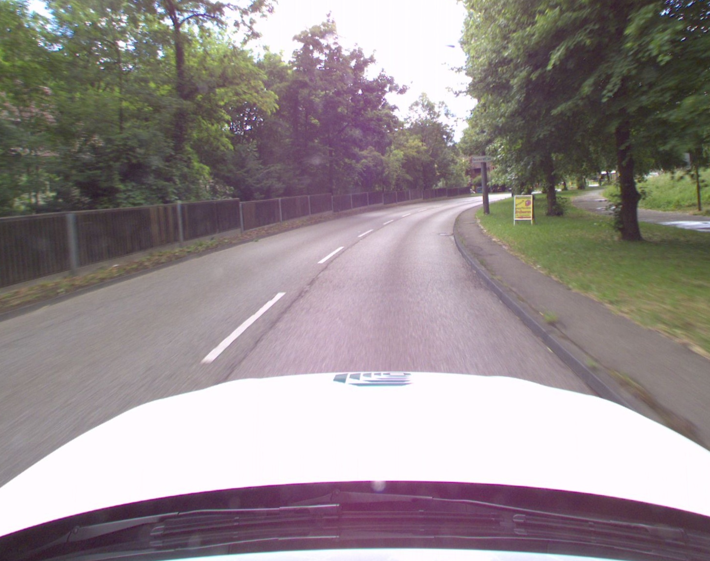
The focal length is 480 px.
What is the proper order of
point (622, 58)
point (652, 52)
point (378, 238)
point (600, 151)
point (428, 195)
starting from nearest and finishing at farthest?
point (652, 52) → point (622, 58) → point (600, 151) → point (378, 238) → point (428, 195)

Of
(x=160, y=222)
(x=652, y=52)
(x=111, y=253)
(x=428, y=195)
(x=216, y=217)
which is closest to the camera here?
(x=652, y=52)

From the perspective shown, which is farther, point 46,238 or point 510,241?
point 510,241

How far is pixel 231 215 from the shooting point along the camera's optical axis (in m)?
15.4

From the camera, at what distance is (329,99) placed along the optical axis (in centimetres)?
2883

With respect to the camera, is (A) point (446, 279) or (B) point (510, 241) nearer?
(A) point (446, 279)

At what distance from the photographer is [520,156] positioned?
35.5 feet

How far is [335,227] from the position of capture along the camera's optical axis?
20.6m

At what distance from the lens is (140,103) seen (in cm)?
1489

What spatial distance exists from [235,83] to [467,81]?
6.89m

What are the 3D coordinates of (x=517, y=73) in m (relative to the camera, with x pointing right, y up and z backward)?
(3.33, 4.15, -9.13)

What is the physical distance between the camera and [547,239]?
11.2 metres

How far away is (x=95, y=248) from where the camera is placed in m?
9.07

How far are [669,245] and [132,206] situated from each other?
12484 millimetres

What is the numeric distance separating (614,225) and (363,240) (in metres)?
7.09

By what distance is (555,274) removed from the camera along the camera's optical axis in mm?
7629

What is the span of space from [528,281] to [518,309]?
1.55m

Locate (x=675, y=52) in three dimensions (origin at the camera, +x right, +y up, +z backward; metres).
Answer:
(5.45, 3.78, -7.43)

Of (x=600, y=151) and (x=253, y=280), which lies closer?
(x=253, y=280)

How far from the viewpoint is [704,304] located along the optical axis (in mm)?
5109

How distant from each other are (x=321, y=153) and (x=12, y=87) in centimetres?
1519

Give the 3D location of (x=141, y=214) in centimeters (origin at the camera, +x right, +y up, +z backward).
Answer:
(-473, 147, -1057)

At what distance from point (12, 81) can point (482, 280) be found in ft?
59.6
